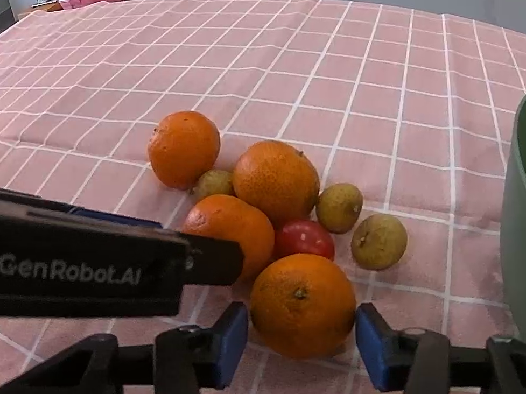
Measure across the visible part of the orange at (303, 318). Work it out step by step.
Physical size ≈ 4.2 cm
Opposite edges: (303, 253), (303, 359)
Apparent size = 359 - 253 = 106 px
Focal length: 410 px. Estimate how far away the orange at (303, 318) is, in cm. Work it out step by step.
Depth = focal length * physical size / apparent size = 410 * 4.2 / 106 = 16.2 cm
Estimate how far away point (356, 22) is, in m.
0.406
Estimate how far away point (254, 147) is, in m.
0.204
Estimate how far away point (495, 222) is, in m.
0.214
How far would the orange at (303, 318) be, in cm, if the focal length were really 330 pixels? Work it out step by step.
Depth = focal length * physical size / apparent size = 330 * 4.2 / 106 = 13.1 cm
